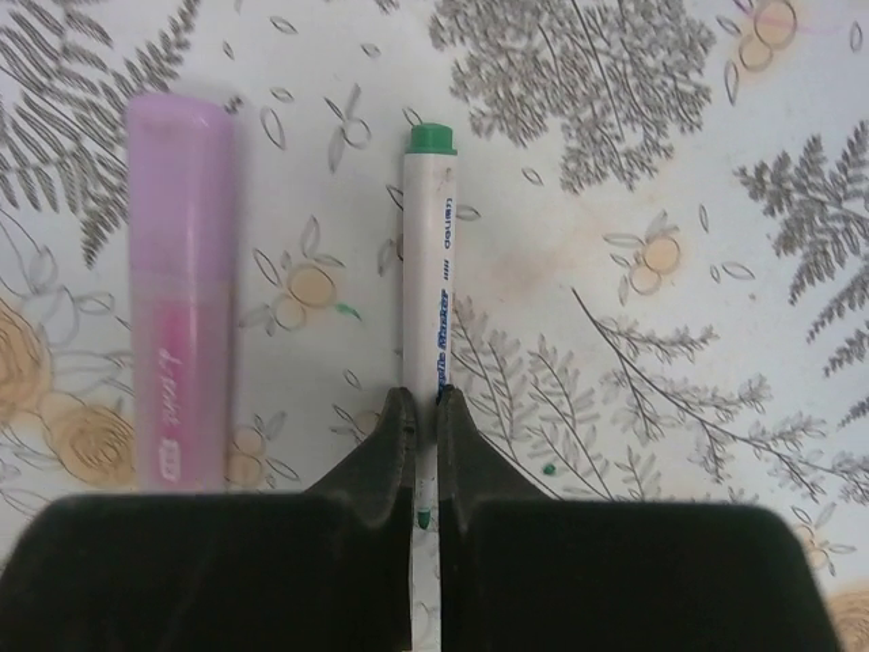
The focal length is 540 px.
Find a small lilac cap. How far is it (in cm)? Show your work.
Pixel: (179, 136)
Opposite edges: (180, 97), (184, 279)
Span in pixels = √((184 − 180)² + (279 − 97)²) = 182 px
Actual span ≈ 4.1 cm
Distance = focal length × actual span / span in pixels = 540 × 4.1 / 182 = 12.2 cm
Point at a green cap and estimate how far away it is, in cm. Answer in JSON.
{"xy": [429, 139], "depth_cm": 12.6}
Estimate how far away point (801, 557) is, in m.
0.033
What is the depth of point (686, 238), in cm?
14.1
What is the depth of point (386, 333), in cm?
14.8
